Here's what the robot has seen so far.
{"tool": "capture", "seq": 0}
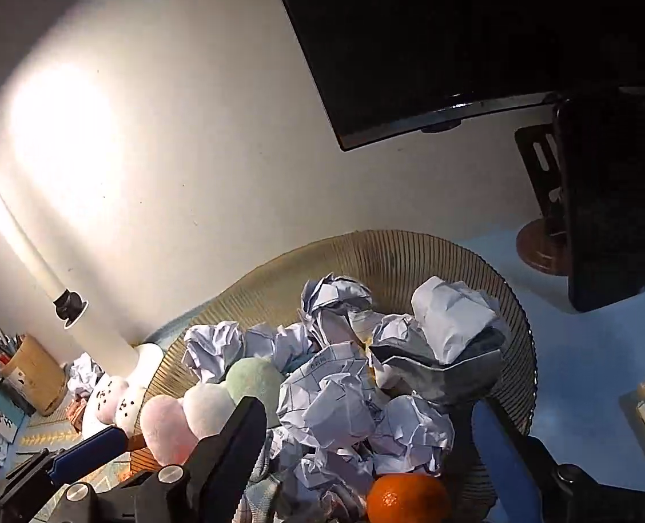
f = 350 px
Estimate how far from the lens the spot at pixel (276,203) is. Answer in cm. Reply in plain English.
From the lens, the spot at pixel (276,203) is about 34.2 cm away.

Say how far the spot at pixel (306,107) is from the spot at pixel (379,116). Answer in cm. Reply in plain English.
The vector from the spot at pixel (306,107) to the spot at pixel (379,116) has a length of 12.3 cm.

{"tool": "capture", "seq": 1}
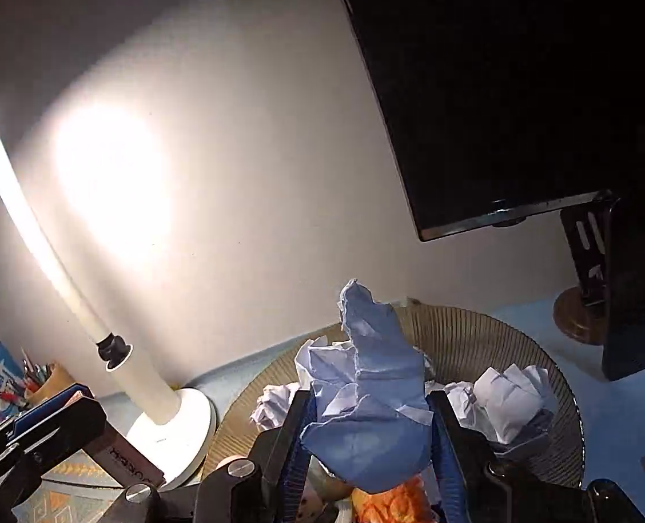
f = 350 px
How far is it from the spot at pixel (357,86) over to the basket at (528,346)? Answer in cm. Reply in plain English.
The distance of the spot at pixel (357,86) from the basket at (528,346) is about 24.6 cm.

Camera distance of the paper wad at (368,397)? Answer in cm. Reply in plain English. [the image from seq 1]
The camera sees the paper wad at (368,397) at a depth of 9.6 cm.

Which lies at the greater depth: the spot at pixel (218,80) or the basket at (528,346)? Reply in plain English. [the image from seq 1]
When the spot at pixel (218,80) and the basket at (528,346) are compared by camera distance, the farther is the spot at pixel (218,80).

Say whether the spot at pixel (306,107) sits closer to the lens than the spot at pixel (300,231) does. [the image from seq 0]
yes

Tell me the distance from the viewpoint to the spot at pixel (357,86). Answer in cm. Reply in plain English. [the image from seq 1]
The distance from the camera to the spot at pixel (357,86) is 27.5 cm.

